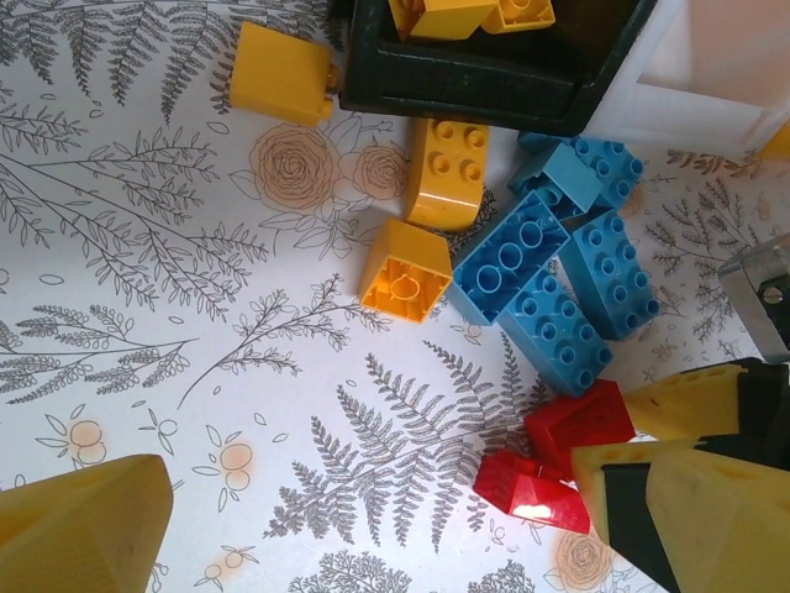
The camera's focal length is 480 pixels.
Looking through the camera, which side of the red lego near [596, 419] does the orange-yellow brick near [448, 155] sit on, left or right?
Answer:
left
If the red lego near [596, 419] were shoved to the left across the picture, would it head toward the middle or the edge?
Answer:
the middle
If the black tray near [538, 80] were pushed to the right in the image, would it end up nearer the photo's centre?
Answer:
no
